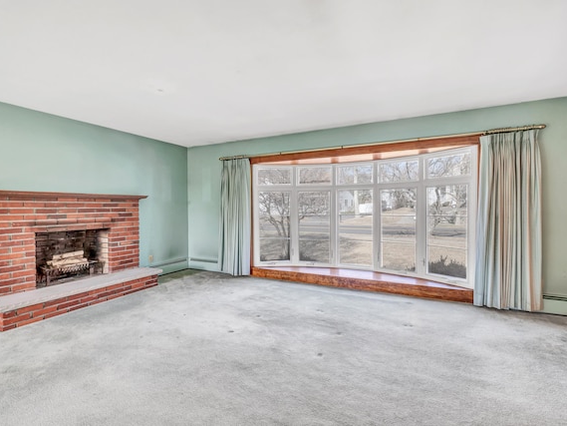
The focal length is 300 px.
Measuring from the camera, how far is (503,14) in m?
1.99

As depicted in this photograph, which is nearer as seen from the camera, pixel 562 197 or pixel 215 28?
pixel 215 28

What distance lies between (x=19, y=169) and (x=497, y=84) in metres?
5.48

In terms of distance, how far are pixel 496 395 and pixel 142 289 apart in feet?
14.1

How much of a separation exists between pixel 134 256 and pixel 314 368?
375 centimetres

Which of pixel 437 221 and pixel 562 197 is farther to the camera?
pixel 437 221

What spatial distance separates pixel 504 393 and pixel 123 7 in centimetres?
355

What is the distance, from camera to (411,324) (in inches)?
129

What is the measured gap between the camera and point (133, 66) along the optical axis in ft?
8.41

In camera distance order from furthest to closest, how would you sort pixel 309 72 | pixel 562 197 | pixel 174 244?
pixel 174 244 > pixel 562 197 > pixel 309 72

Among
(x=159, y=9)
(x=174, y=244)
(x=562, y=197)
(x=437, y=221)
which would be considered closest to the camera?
(x=159, y=9)

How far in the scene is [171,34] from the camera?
2.11 m

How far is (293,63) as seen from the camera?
2.58m

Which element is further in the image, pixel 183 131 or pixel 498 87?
pixel 183 131

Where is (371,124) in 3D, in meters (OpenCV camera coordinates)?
(1.31, -1.33, 4.52)

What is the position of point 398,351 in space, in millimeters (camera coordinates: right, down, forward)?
(1006, 1223, 2670)

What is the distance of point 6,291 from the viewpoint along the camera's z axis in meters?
3.36

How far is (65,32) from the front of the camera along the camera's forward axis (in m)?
2.05

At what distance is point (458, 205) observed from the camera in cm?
426

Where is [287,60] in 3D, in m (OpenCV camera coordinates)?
(0.03, -1.29, 2.53)

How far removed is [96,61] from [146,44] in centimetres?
59

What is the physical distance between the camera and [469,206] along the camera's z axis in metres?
4.13

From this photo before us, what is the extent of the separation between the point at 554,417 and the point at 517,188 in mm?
2587
